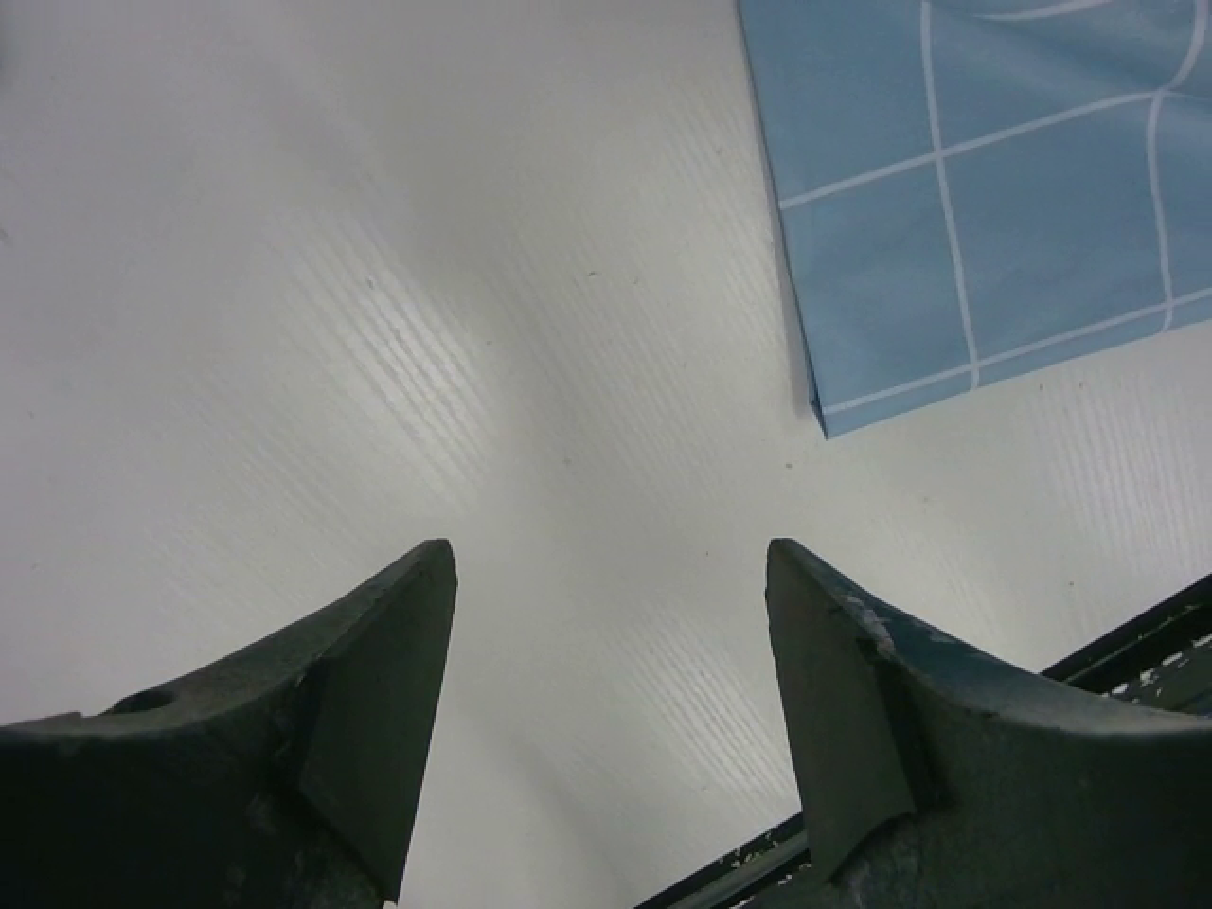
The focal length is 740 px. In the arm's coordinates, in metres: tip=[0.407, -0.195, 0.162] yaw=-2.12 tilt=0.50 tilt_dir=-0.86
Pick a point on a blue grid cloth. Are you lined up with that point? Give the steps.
Blue grid cloth: pixel (991, 165)
Going straight down, the gripper lands at: (546, 356)
Offset right in the image ≈ 0.172 m
Offset up in the image ≈ 0.066 m
Image right, in the arm's axes = (cos(yaw), sin(yaw)) = (cos(-2.12), sin(-2.12)) = (-0.522, -0.853)
Image up, in the arm's axes = (-sin(yaw), cos(yaw)) = (0.853, -0.522)
Move = offset right × image right + offset up × image up = 0.172 × (-0.522, -0.853) + 0.066 × (0.853, -0.522) = (-0.033, -0.181) m
New position = tip + move = (0.407, -0.195) + (-0.033, -0.181) = (0.374, -0.376) m
Length of the move = √((-0.033)² + (-0.181)²) = 0.184 m
Lined up (within 0.02 m)? 0.184 ≥ 0.02, so no
